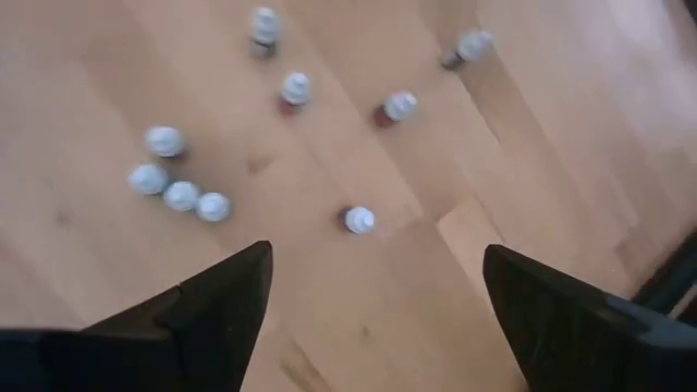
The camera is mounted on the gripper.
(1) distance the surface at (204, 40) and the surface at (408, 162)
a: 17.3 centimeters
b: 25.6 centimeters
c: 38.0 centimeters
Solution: a: 17.3 centimeters
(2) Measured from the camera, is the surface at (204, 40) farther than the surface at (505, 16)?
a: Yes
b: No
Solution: b: No
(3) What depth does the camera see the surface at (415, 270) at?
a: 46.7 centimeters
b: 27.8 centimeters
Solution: b: 27.8 centimeters
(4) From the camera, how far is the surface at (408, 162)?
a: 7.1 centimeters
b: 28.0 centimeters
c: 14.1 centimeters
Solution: b: 28.0 centimeters
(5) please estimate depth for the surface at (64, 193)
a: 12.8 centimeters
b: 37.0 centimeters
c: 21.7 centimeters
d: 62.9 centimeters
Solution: c: 21.7 centimeters
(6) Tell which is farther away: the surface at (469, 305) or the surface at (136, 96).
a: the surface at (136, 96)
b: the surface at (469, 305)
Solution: b: the surface at (469, 305)
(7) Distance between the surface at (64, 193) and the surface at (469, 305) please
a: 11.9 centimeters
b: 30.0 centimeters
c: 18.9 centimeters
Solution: b: 30.0 centimeters
